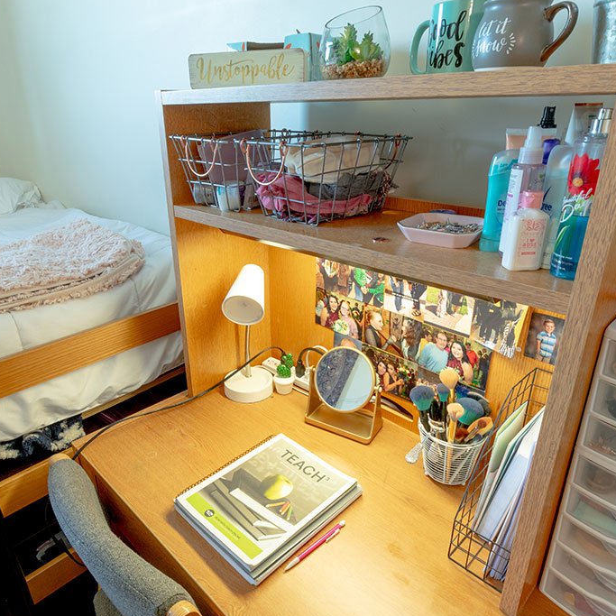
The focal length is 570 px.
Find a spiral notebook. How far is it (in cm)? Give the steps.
Location: (266, 503)
Opposite edges: (197, 529), (348, 475)
Span in pixels = √((348 − 197)² + (529 − 475)²) = 160 px
True span ≈ 22.7 cm
Depth = focal length × true span / span in pixels = 570 × 22.7 / 160 = 80.9 cm
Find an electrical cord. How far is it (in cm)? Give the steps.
Location: (175, 404)
Opposite edges: (71, 456), (281, 348)
Span in pixels = √((281 − 71)² + (456 − 348)²) = 236 px
True span ≈ 41.6 cm
Depth = focal length × true span / span in pixels = 570 × 41.6 / 236 = 100.5 cm
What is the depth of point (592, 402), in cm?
58.1
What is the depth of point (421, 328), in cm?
90.4
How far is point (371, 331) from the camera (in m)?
0.979
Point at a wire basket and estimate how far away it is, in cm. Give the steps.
Location: (463, 523)
Opposite edges: (467, 571), (535, 367)
Span in pixels = √((535 − 467)² + (571 − 367)²) = 215 px
True span ≈ 28.2 cm
Depth = focal length × true span / span in pixels = 570 × 28.2 / 215 = 74.8 cm
